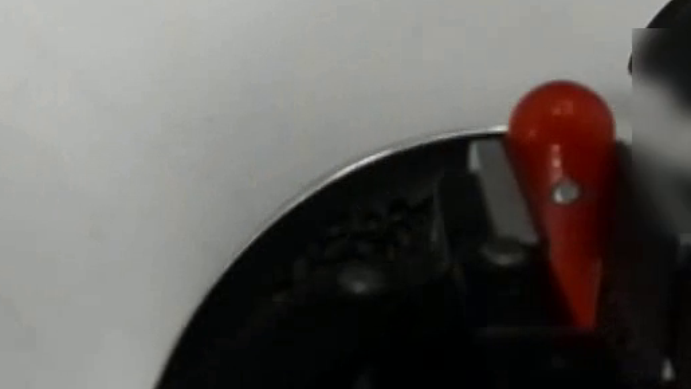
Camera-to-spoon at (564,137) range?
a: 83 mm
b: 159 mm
b: 159 mm

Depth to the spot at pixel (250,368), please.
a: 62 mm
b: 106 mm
b: 106 mm

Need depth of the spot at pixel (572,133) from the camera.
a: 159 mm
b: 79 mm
a: 159 mm

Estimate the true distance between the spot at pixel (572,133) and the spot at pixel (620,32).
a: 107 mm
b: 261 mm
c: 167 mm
b: 261 mm

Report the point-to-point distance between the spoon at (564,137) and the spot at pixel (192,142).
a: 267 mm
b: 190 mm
a: 267 mm

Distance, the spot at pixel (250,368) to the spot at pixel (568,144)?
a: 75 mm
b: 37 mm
a: 75 mm

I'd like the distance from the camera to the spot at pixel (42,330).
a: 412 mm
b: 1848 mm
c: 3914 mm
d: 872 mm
a: 412 mm

